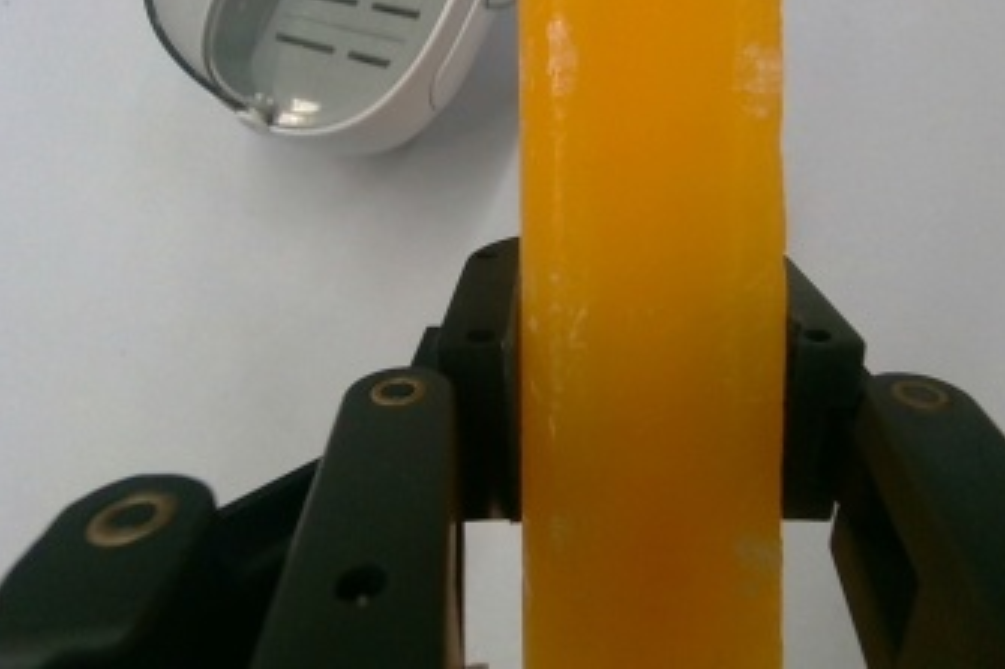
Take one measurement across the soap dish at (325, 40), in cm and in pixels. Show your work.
Actual size ≈ 8.4 cm
Edge pixels: (169, 51), (478, 51)
Apparent size = 478 − 169 = 309 px
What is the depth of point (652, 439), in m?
0.078
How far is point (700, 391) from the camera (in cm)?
7.8
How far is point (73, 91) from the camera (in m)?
0.236
